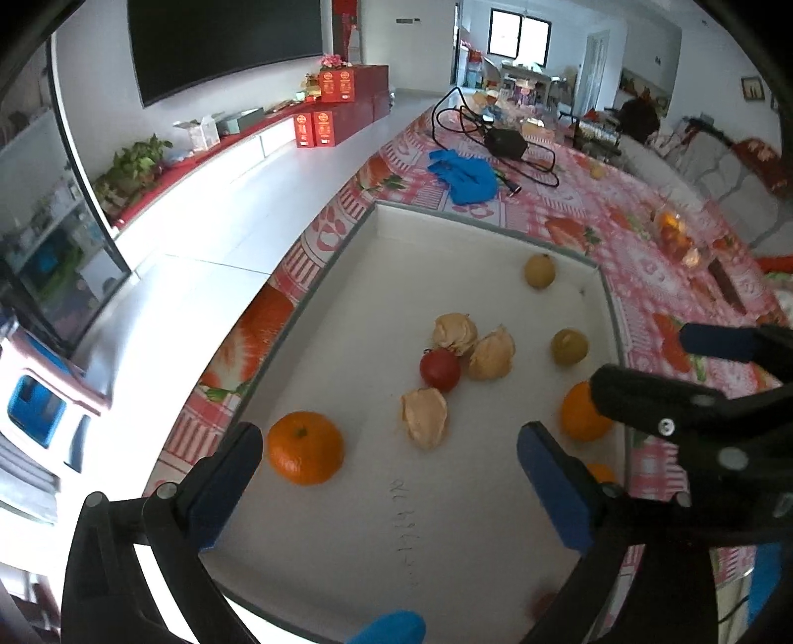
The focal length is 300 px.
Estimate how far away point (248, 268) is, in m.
1.082
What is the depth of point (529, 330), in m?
0.208
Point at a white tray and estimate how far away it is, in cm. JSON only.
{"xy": [447, 533], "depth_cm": 13.0}
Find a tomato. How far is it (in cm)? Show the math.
Position in the image: (439, 367)
Opposite edges: (421, 360), (460, 377)
Span in pixels = sqrt((460 - 421)^2 + (377 - 360)^2) = 43 px
Physical span ≈ 2.4 cm
Distance from the camera = focal length * physical span / span in pixels = 300 * 2.4 / 43 = 16.7 cm
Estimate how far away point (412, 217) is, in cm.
24.7
